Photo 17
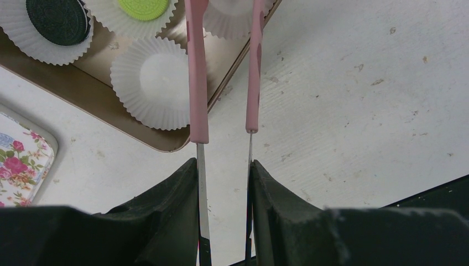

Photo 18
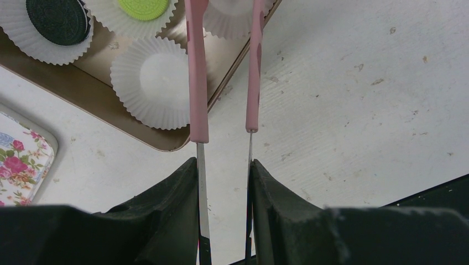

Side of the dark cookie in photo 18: left.
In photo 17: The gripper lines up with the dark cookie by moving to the left.
